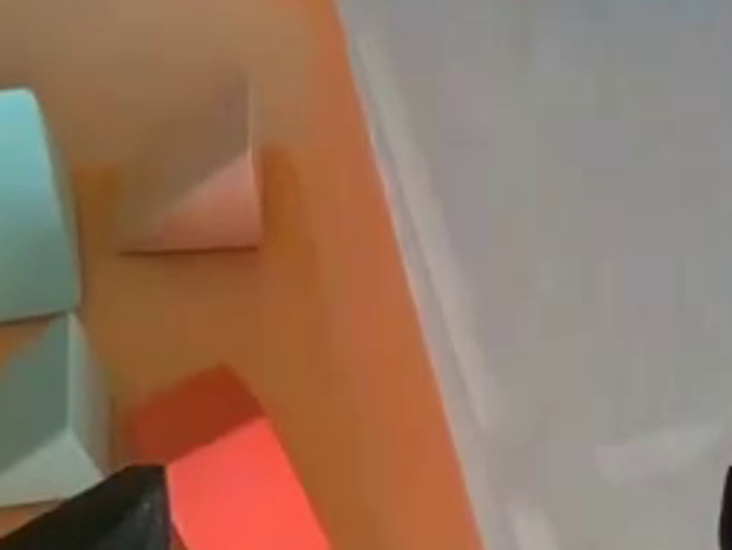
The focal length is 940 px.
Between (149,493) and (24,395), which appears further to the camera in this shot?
(24,395)

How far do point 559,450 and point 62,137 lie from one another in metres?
0.157

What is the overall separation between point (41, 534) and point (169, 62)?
184 millimetres

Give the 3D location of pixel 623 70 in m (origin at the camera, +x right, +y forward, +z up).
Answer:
(0.080, 0.300, 0.063)

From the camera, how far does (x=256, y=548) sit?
20.9 centimetres

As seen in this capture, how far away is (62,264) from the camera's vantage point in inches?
9.71

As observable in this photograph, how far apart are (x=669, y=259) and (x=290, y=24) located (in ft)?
0.399

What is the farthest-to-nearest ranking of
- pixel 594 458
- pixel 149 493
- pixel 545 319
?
pixel 545 319 → pixel 594 458 → pixel 149 493

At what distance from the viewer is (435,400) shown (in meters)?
0.176

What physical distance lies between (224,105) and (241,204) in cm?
2.5

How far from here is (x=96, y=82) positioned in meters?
0.250

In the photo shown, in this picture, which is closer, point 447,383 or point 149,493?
point 149,493

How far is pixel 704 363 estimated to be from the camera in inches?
9.80

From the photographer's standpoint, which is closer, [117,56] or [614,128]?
[117,56]

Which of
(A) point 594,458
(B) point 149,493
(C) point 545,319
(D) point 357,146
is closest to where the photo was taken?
(B) point 149,493

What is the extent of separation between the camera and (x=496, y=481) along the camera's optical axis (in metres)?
0.231

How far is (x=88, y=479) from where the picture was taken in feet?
0.693

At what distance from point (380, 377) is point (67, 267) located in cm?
8.9

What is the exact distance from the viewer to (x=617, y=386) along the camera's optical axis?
24.5 centimetres

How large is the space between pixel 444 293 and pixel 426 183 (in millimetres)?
37

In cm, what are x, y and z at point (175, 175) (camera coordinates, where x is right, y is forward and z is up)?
(-5.0, 24.8, 2.6)

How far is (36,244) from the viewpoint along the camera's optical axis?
24.4 cm

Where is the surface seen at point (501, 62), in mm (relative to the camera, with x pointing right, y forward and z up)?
(42, 301, 66)
